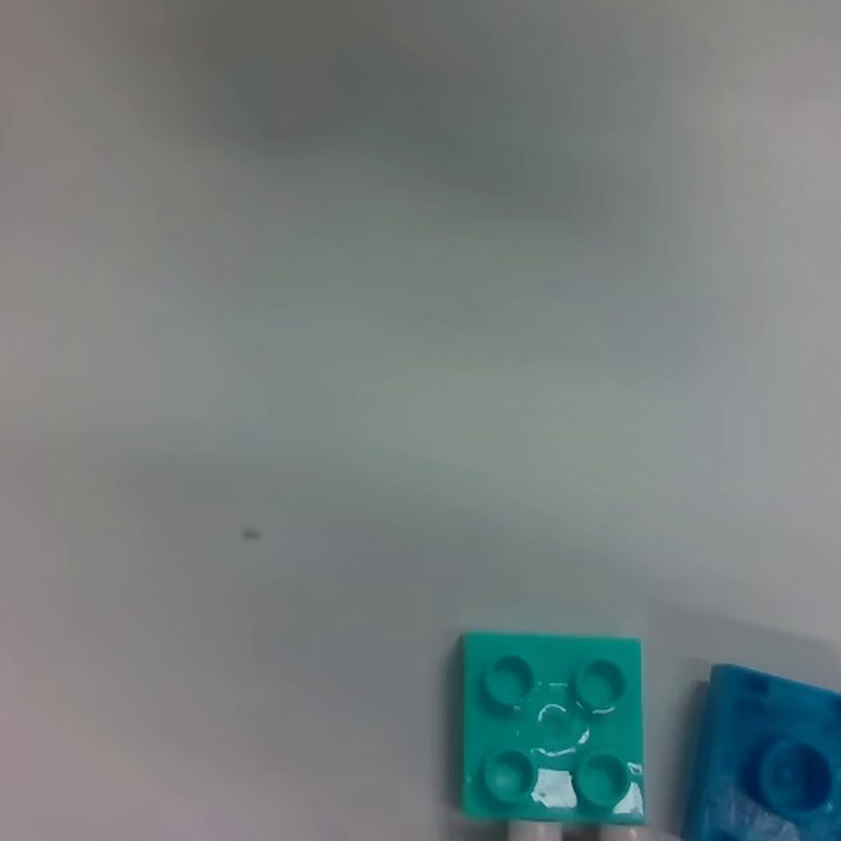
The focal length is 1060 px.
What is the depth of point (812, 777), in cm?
18.4
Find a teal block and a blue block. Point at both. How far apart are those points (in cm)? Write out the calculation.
Teal block: at (551, 726), depth ~ 18.4 cm
Blue block: at (792, 773), depth ~ 18.4 cm
Difference in the image plane ~ 4.2 cm
Depth difference = 18.4 - 18.4 = 0.0 cm
Straight-line distance = sqrt(difference in the image plane**2 + depth difference**2) = sqrt(4.2**2 + 0.0**2) = 4.2 cm
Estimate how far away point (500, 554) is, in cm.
20.1
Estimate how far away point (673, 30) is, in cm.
22.7
